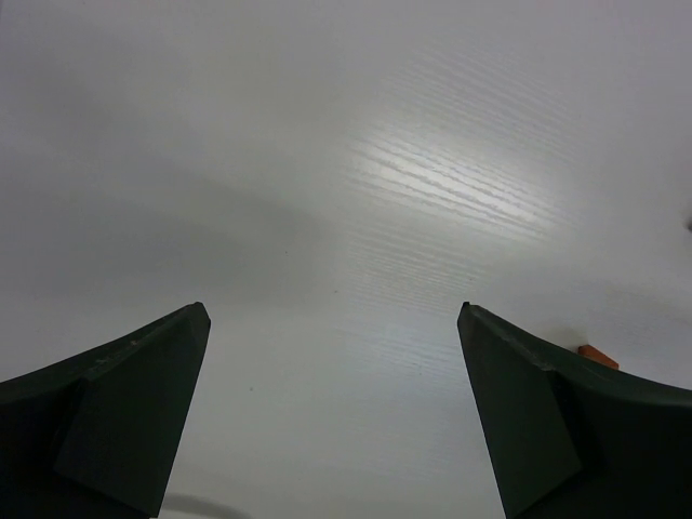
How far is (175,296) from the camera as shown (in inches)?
9.88

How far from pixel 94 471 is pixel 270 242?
0.176m

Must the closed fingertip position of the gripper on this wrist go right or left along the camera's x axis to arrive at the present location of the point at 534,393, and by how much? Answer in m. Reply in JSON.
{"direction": "right", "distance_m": 0.045}

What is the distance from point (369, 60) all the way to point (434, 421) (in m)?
0.246

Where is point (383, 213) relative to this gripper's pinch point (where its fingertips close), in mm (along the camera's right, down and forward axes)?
(27, -47, 108)

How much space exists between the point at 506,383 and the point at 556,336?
0.763ft

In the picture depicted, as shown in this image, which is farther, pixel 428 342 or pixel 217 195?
pixel 428 342

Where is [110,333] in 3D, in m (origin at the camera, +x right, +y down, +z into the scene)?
(-0.143, 0.044, 0.251)

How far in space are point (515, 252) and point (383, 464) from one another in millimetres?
182

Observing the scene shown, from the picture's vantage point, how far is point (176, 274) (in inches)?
9.73

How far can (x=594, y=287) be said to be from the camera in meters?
0.299

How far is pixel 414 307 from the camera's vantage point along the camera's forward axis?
0.917ft

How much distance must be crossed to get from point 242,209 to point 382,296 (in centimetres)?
10.2

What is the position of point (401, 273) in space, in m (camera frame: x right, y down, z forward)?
(0.033, 0.008, 0.271)

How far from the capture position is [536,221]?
276mm

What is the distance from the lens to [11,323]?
0.787ft

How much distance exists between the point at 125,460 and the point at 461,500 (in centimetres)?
31.7

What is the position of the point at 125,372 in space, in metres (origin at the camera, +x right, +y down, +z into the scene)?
(-0.050, 0.025, 0.094)

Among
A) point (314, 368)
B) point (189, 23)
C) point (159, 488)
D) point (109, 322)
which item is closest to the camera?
point (159, 488)

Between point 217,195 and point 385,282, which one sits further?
point 385,282

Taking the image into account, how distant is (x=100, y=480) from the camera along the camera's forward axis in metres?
0.085

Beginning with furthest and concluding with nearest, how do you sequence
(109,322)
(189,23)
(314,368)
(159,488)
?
(314,368) > (109,322) > (189,23) > (159,488)

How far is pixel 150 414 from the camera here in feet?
0.348

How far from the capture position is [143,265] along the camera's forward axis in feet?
0.796

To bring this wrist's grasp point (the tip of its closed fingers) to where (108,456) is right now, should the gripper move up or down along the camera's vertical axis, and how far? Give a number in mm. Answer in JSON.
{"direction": "down", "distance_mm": 23}

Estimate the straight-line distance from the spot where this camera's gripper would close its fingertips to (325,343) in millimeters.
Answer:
132

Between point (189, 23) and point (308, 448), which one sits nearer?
point (189, 23)
